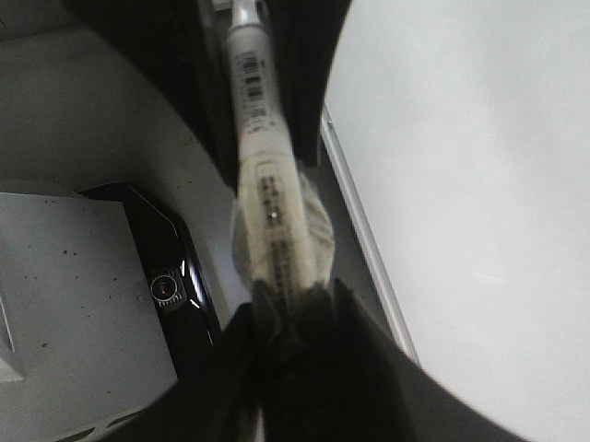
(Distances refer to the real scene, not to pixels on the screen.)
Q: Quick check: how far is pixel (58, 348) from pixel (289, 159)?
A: around 0.516 metres
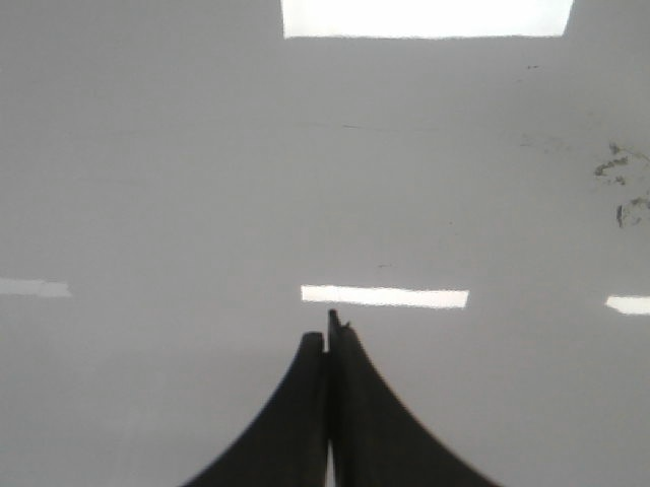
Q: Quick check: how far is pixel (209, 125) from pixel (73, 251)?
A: around 0.114 metres
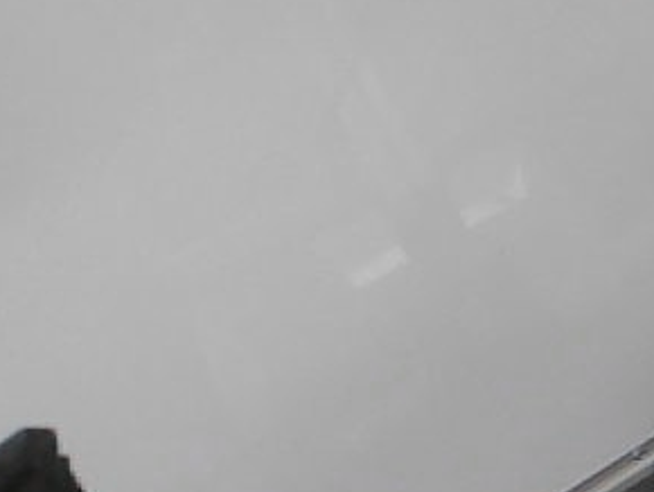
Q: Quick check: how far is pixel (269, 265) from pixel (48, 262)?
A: around 0.066 metres
